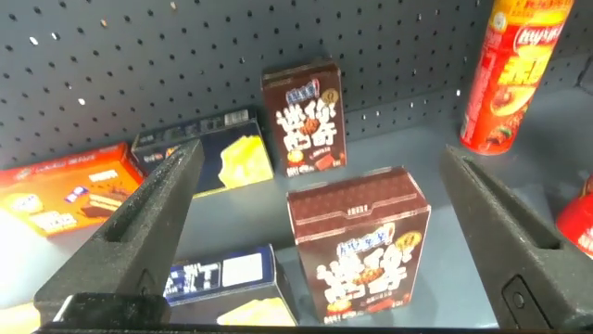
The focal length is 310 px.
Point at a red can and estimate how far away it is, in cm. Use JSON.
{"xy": [525, 22], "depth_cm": 29.9}
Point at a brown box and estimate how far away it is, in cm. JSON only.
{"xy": [359, 217], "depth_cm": 19.7}
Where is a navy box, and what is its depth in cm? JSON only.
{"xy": [227, 289], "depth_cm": 22.4}
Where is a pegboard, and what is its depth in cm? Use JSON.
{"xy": [120, 68], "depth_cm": 34.1}
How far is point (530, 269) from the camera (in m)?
0.072
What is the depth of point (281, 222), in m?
0.394
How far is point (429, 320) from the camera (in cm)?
28.7
